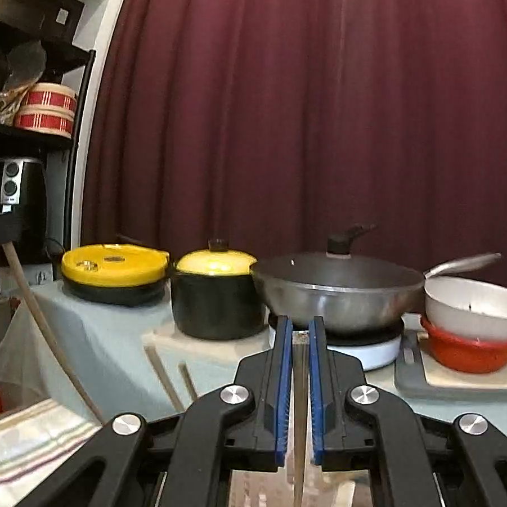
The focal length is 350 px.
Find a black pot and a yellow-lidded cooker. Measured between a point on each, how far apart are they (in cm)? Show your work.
Black pot: pixel (217, 304), depth ≈ 66.6 cm
Yellow-lidded cooker: pixel (102, 273), depth ≈ 70.5 cm
Offset across the image ≈ 29.7 cm
Depth offset = 70.5 - 66.6 = 3.9 cm
Distance = √(offset across the image² + depth offset²) = √(29.7² + 3.9²) = 30.0 cm
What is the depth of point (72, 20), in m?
1.06
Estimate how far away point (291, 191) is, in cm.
102.8
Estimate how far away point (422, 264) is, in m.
0.94
